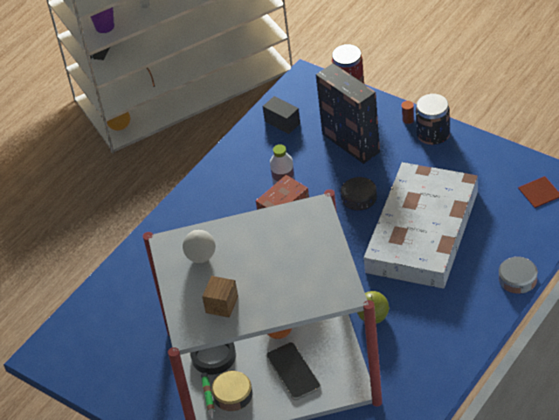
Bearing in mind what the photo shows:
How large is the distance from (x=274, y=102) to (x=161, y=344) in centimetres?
75.0

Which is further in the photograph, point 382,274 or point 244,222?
point 382,274

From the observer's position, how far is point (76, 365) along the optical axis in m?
3.185

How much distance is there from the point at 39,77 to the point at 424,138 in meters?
1.936

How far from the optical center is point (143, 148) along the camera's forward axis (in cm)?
473.1

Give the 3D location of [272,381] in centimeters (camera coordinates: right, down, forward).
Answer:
(-1.4, 36.8, 308.2)

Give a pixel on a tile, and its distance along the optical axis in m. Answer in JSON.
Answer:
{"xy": [539, 192], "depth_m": 3.393}

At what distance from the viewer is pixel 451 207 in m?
3.320

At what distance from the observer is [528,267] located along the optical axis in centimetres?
320.0

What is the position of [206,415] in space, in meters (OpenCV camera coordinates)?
(-0.154, 0.433, 3.040)

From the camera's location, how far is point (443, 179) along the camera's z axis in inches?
133.19

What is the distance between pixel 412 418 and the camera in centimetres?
300.0

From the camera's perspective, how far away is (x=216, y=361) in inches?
123.40

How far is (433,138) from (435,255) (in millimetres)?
401

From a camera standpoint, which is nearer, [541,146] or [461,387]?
[461,387]

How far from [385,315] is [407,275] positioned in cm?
13.1

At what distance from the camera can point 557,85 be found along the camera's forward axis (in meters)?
4.738

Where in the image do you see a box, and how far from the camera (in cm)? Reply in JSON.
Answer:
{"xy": [281, 115], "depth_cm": 358.9}

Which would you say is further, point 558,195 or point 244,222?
point 558,195
